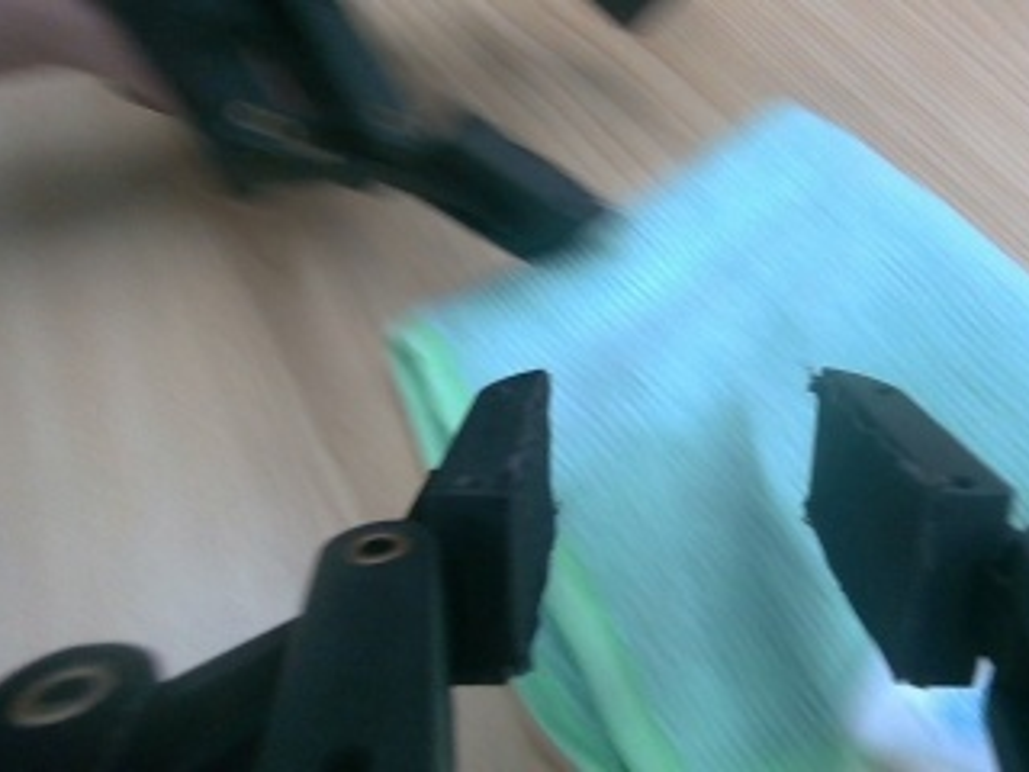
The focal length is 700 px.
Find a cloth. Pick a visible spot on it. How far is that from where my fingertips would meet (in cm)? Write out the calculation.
Where the fingertips would meet: pixel (677, 439), depth ≈ 11.2 cm
Cloth: pixel (779, 371), depth ≈ 16.7 cm
Forward = object depth − fingertip depth = 16.7 − 11.2 = 5.5 cm
Right of the fingertips ≈ 2.9 cm
Down from the fingertips ≈ -1.2 cm
Total distance = √(forward² + right² + down²) = √(5.5² + 2.9² + (-1.2)²) = 6.3 cm
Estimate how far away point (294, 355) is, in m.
0.187
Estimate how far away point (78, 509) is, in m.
0.172
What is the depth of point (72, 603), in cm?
16.1
